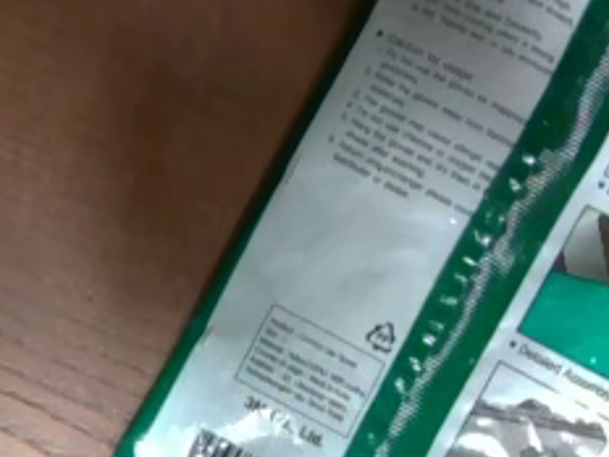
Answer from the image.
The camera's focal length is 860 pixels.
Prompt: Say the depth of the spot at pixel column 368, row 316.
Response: That's 23.2 cm.

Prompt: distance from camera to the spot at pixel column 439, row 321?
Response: That's 23.3 cm.

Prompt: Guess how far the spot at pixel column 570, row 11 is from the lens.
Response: Looks like 23.9 cm.

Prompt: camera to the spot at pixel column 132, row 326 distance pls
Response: About 23.4 cm.

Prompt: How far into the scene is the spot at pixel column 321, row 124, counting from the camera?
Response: Looks like 23.6 cm.

